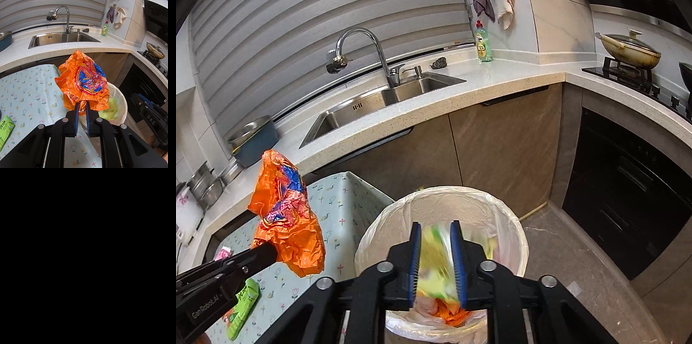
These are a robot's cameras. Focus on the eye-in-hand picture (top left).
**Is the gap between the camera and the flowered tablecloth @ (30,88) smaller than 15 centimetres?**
no

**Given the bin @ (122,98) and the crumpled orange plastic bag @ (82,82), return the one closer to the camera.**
the crumpled orange plastic bag

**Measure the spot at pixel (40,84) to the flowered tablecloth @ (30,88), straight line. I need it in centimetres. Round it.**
about 5 centimetres

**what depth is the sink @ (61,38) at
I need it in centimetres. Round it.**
about 77 centimetres

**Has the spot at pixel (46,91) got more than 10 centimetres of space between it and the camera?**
yes

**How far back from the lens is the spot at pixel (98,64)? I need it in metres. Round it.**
about 0.66 metres

